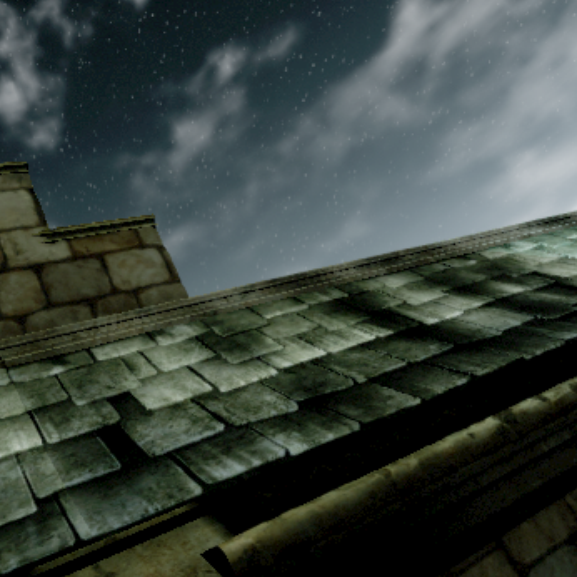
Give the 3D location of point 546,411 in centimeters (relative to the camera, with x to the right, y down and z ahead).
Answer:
(115, 57, 270)

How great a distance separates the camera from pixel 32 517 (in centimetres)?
196

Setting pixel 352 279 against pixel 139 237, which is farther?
pixel 352 279

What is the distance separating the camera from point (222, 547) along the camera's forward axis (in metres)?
1.71

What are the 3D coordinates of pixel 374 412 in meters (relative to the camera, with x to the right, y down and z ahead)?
(0.40, 0.63, 2.77)

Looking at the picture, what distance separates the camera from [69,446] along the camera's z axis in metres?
2.45

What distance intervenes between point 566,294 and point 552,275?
581mm

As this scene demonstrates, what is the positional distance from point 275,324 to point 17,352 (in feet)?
5.97

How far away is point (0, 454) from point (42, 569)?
29.4 inches

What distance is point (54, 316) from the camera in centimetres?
378

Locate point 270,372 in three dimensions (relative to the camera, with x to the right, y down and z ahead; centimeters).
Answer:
(-13, 52, 327)

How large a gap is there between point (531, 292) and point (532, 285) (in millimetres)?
171

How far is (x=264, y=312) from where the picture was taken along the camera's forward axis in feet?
13.4

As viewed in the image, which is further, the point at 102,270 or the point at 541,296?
the point at 541,296

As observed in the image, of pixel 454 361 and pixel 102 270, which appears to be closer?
pixel 454 361

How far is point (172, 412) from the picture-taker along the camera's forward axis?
278 cm

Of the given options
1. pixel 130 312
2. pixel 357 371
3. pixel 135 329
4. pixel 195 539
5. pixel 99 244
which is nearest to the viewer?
pixel 195 539

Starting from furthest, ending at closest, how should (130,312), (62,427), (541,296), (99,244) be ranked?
(541,296) → (99,244) → (130,312) → (62,427)

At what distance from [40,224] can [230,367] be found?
7.19 feet

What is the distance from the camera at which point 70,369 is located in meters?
3.13

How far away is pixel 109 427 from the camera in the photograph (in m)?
2.62

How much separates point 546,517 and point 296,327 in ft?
6.03

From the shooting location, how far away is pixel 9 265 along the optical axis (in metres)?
3.85
